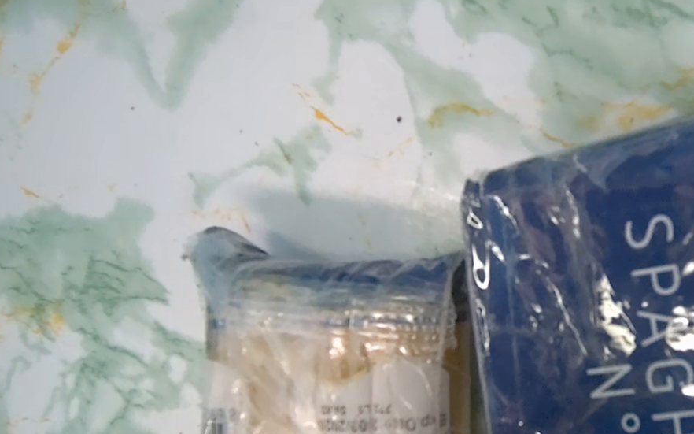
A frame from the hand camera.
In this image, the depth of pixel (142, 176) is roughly 20.8 cm.
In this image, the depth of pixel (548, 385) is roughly 9.0 cm.
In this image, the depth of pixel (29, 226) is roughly 24.0 cm.
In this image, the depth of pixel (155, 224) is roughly 20.4 cm.
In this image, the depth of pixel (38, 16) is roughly 23.8 cm.
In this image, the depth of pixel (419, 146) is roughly 14.7 cm.
